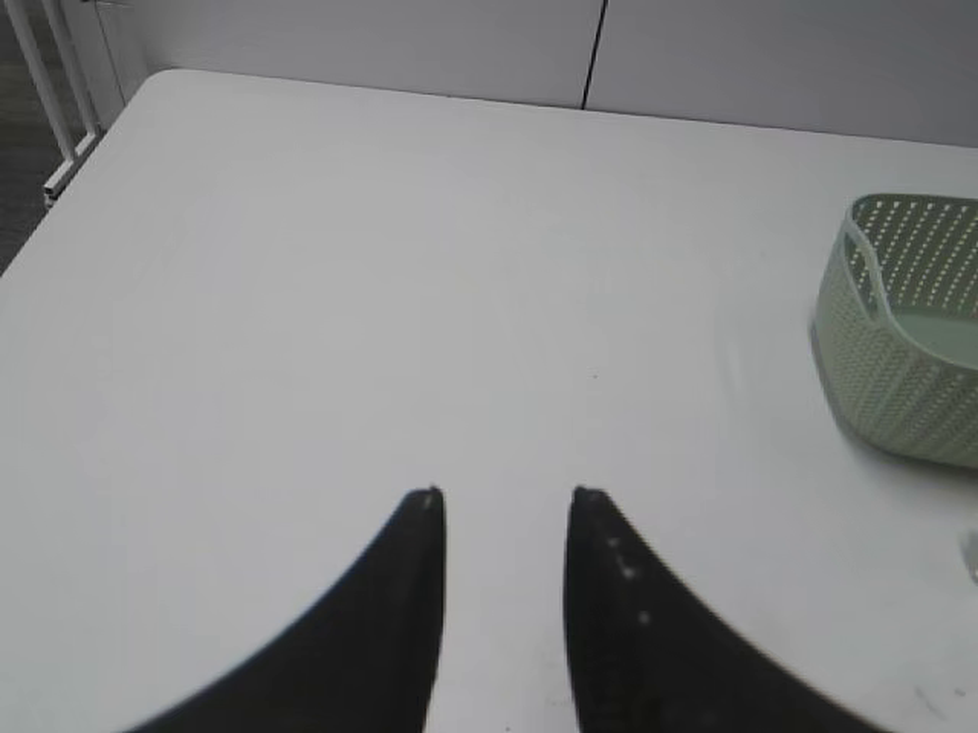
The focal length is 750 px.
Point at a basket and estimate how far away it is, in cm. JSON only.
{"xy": [903, 353], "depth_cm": 33.5}
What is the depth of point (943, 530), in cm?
36.9
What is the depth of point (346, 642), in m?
0.075
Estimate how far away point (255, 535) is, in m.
0.352
